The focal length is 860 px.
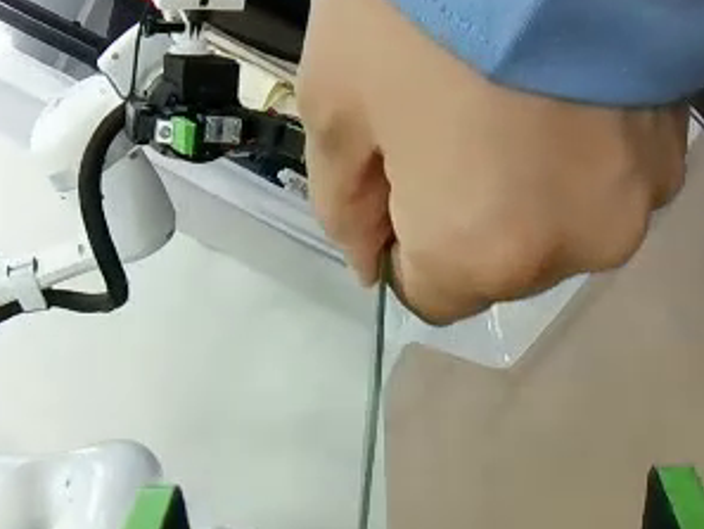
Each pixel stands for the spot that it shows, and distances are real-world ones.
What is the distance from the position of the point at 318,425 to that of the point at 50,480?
125.0 cm

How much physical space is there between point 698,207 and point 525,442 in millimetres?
206

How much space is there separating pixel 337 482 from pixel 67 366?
0.742 metres

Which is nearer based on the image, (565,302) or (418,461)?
(565,302)

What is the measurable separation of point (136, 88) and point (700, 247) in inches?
18.79

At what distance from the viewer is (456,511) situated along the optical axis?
0.640 metres

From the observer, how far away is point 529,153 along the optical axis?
6.64 inches

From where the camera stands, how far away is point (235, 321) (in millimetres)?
1968

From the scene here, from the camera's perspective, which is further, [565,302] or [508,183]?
[565,302]

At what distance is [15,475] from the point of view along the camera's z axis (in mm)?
842

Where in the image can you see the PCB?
(370, 440)

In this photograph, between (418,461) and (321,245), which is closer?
(418,461)

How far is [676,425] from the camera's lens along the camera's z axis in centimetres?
44.6

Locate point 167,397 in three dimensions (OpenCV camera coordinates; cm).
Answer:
(-45.5, 32.5, 205.1)

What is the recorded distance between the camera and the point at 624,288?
569 mm

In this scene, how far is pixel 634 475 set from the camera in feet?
1.517

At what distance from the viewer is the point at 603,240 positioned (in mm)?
183

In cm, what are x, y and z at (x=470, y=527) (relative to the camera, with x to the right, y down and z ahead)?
(8.6, 19.4, 60.6)
